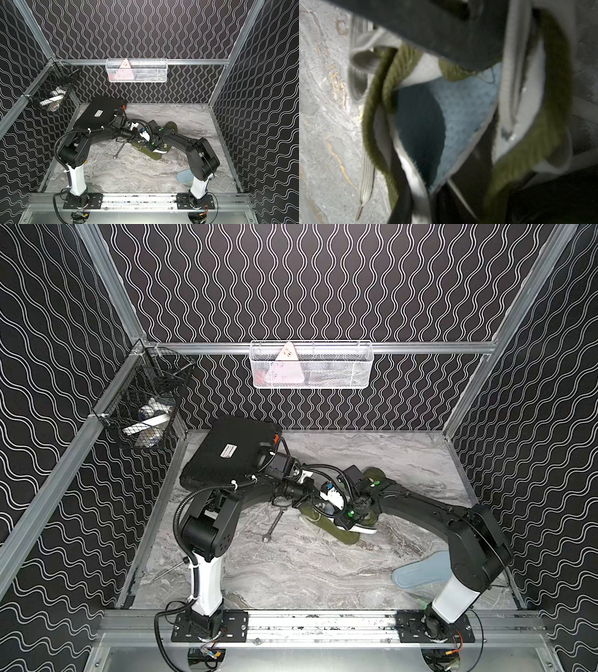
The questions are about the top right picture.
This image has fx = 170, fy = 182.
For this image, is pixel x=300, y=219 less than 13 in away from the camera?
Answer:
yes
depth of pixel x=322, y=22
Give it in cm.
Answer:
13.4 cm from the camera.
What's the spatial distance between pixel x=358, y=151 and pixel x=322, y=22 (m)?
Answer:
About 0.115 m, straight-line.
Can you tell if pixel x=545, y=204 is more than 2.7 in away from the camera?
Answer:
yes
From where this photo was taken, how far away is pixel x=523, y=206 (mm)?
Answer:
About 135 mm from the camera.
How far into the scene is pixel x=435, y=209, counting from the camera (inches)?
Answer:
Around 3.3 in.
